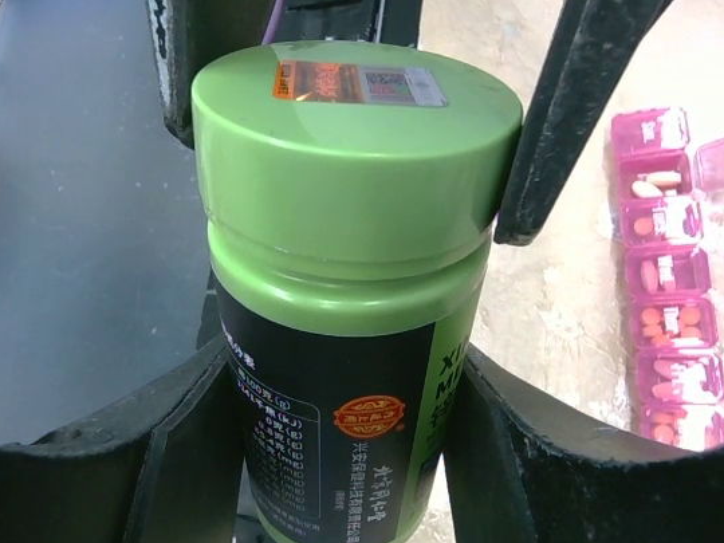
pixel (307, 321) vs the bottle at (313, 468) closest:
Pixel (307, 321)
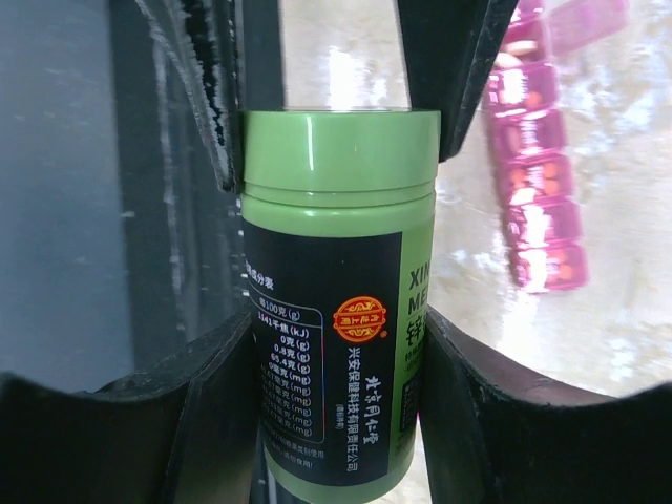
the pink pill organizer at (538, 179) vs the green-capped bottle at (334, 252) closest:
The green-capped bottle
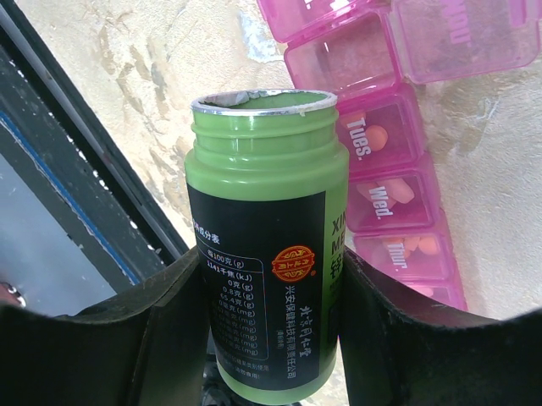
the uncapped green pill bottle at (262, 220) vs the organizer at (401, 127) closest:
The uncapped green pill bottle
